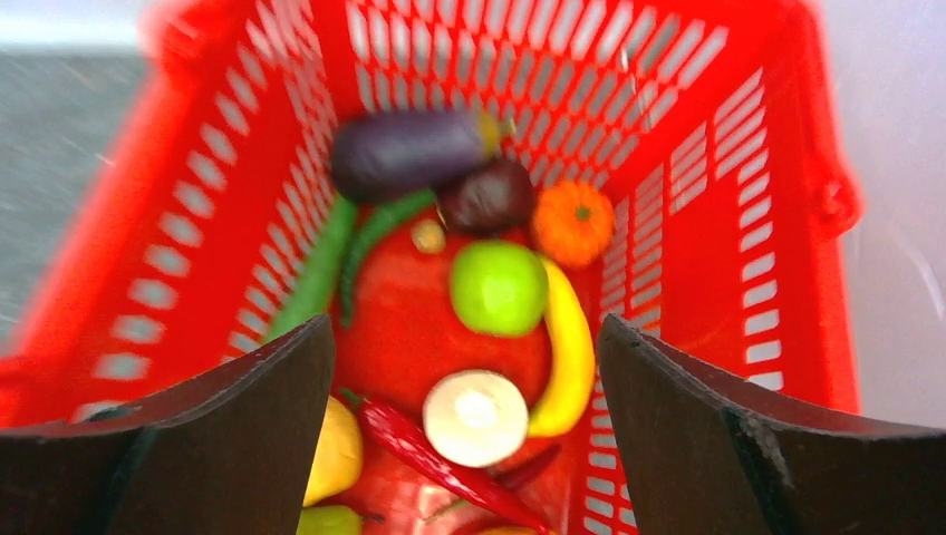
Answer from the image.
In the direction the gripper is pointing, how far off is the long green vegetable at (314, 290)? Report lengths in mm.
Around 126 millimetres
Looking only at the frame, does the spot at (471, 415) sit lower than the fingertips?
Yes
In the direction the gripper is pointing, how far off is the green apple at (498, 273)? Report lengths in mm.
Around 148 millimetres
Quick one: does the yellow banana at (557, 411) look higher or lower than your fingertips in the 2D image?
Lower
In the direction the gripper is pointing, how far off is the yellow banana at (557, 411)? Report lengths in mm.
Around 71 millimetres
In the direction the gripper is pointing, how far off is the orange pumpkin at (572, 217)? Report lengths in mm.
Around 216 millimetres
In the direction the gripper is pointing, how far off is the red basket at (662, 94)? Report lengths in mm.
Around 232 millimetres
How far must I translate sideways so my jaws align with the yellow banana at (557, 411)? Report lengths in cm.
Right: 7 centimetres
